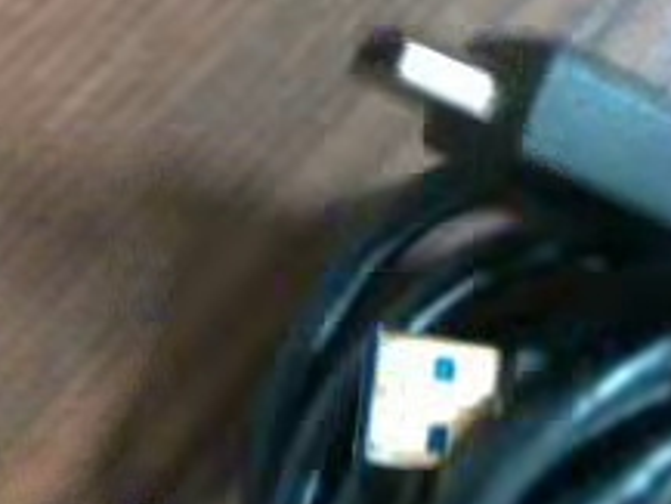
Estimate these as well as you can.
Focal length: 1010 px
By how much does the camera's distance to the surface at column 180, row 103 exceed its distance to the blue-tongued plug located at column 428, row 400? Use centimeters. Number only. Answer: 2.7
depth of the black-shelled plug located at column 623, row 137
Use centimeters. Number only. Answer: 8.4
what depth is the surface at column 428, row 261 at
Use centimeters. Number only. Answer: 11.3
